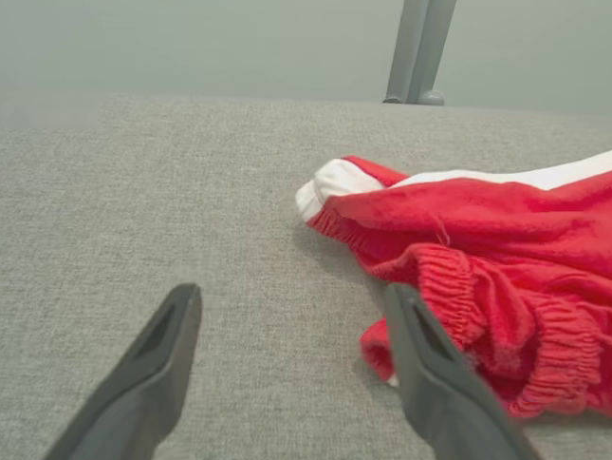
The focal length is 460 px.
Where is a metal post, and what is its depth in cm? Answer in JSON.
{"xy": [426, 23], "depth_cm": 54.8}
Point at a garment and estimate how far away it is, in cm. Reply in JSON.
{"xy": [575, 259], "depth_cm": 17.9}
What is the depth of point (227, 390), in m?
0.168
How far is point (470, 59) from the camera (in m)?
0.581
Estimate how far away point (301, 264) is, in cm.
21.1
